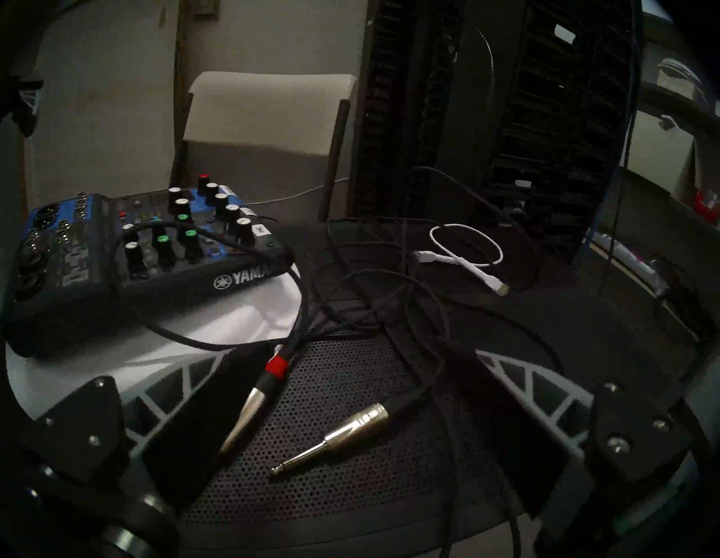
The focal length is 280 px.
depth order pixel 214,157 vs pixel 392,479 - farther - Pixel 214,157.
true distance pixel 366,81 to pixel 392,194 - 40.4 cm.
pixel 366,81 to pixel 418,400 depth separation - 68.0 cm.
camera proximity pixel 382,389 vs pixel 392,194 - Pixel 382,389.
distance camera to pixel 188,305 - 16.9 cm.
Euclidean distance pixel 418,400 to pixel 382,389 - 2.4 cm.
Distance (pixel 214,157, pixel 392,479) - 111.4 cm.
